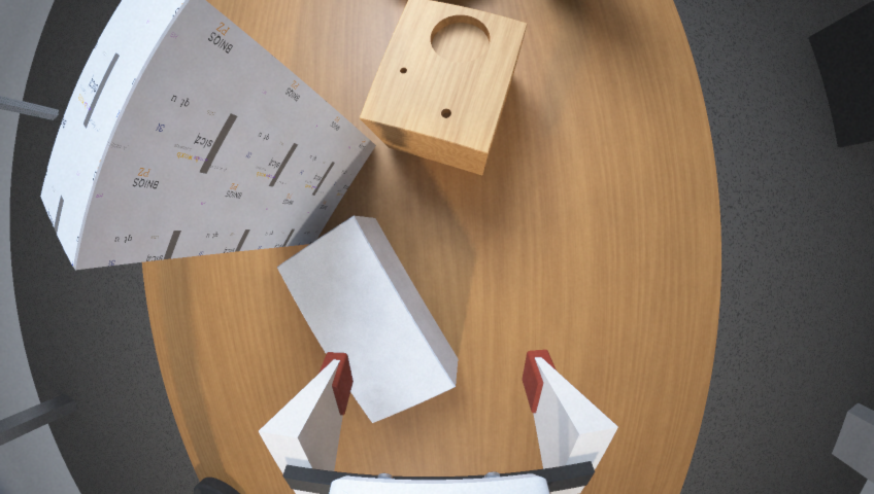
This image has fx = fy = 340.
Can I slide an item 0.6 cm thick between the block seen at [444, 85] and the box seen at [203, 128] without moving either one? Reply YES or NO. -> YES
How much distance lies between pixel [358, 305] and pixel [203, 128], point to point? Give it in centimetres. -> 13.8
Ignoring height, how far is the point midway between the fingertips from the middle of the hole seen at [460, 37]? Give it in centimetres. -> 17.7
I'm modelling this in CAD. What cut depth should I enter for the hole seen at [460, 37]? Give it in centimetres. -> 0.9
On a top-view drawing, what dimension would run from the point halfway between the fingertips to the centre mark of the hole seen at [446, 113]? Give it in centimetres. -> 12.9
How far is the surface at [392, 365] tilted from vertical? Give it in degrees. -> 90
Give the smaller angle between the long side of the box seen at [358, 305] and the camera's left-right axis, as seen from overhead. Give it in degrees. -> 60
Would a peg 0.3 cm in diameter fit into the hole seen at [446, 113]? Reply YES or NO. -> YES
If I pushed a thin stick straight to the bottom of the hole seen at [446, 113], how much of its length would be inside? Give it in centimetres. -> 0.7
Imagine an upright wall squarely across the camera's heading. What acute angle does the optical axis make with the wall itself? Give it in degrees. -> 6
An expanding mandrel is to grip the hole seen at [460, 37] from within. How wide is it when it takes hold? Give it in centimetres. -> 3.4
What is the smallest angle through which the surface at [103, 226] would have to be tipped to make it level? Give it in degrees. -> 90
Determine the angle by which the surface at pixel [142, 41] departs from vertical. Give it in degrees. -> 90
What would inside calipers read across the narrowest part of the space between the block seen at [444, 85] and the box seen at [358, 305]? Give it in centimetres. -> 5.3
